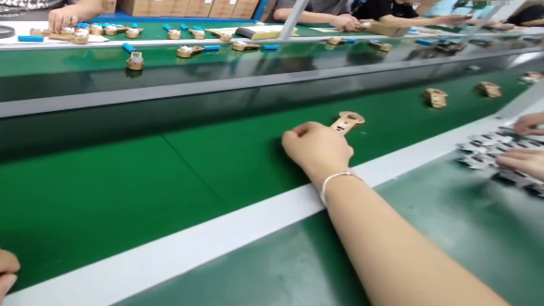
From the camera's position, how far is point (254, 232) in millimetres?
368

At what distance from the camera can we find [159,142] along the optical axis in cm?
44.2

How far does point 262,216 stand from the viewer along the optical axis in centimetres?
39.1

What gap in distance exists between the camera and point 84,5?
0.707 m

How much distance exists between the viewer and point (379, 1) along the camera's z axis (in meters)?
2.380

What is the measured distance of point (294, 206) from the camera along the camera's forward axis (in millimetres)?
427

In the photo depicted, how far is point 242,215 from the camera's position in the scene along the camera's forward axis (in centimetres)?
38.1

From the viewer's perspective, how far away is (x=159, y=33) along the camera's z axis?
34.22 inches

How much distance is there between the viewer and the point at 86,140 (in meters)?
0.389
